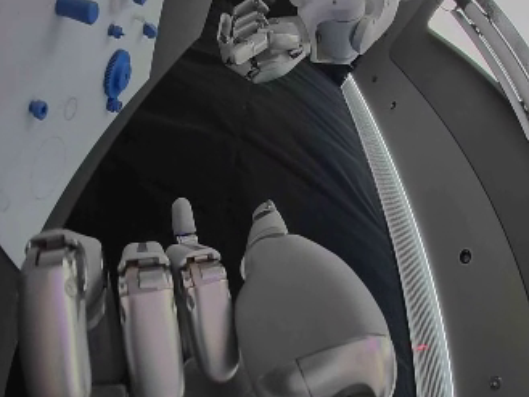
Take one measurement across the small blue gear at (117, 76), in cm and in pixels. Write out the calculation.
Actual size ≈ 5.8 cm
Edges: (112, 98), (124, 50)
Size in the image = √((124 − 112)² + (98 − 50)²) = 49 px
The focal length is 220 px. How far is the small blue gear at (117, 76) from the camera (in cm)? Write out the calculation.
Depth = focal length × actual size / size in the image = 220 × 5.8 / 49 = 26.0 cm
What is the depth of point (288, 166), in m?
1.171
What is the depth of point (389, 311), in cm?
114.7
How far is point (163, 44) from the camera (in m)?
0.418
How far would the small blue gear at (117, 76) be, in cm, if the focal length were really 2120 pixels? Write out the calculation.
Depth = focal length × actual size / size in the image = 2120 × 5.8 / 49 = 250.9 cm
